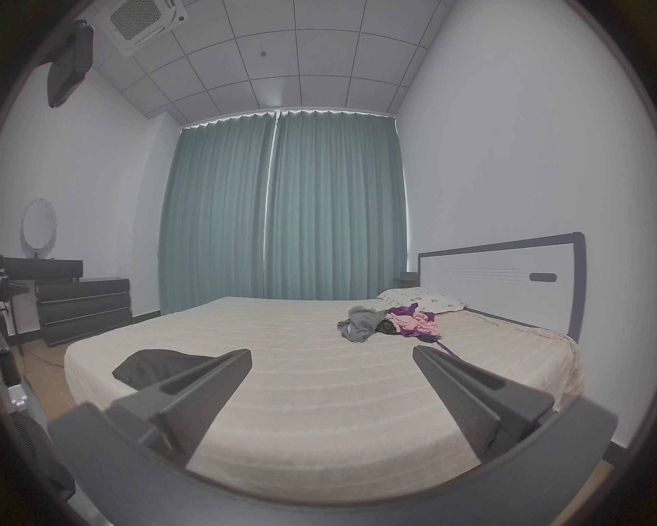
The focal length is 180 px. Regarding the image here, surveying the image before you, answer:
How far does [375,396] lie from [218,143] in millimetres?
3053

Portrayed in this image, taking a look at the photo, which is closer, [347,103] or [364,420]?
[364,420]

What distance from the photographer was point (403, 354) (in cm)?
56.9

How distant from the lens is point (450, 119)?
3.365ft

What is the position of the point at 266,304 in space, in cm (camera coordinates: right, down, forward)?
(-51.9, 34.9, 144.1)

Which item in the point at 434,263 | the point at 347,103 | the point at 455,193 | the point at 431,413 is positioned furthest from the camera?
the point at 347,103

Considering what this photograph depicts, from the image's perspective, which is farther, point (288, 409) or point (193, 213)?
point (193, 213)

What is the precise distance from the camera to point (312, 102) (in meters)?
1.902

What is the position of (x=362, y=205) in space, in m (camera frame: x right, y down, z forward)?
(0.417, -0.687, 2.033)

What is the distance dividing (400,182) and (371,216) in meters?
0.632

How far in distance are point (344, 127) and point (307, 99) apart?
638mm

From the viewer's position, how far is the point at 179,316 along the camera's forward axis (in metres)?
0.864

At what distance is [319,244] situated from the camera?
2006mm

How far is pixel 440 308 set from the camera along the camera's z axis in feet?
3.334

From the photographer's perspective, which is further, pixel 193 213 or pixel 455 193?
pixel 193 213

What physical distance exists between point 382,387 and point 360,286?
64.88 inches

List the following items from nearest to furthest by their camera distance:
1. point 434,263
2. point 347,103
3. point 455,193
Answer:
point 455,193
point 434,263
point 347,103

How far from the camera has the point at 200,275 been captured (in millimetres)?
1952

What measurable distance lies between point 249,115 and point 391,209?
2.438m

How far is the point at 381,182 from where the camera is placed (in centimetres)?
205.1

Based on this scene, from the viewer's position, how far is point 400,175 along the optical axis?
2.065 meters

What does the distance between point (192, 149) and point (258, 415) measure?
3.193 m

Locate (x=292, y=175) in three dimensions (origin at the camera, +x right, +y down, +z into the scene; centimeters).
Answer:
(-42.5, -105.4, 199.3)
